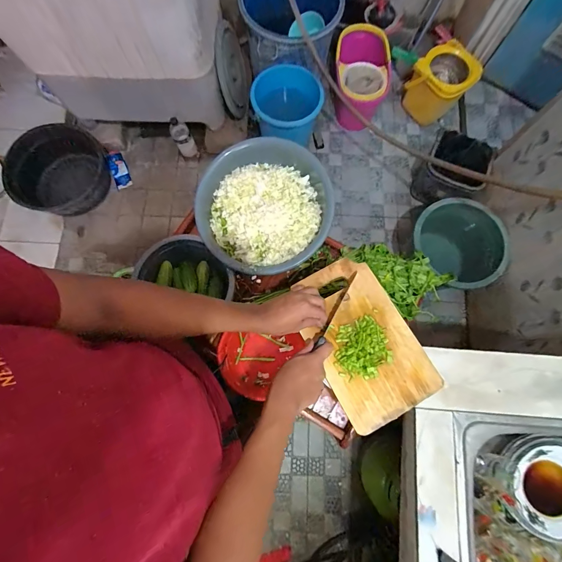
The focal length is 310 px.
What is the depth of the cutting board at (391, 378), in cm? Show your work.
Edges: (323, 268), (405, 413)
Actual size ≈ 30.8 cm
Size in the image = √((405 - 323)² + (413 - 268)²) = 167 px
Distance = focal length × actual size / size in the image = 310 × 30.8 / 167 = 57.2 cm
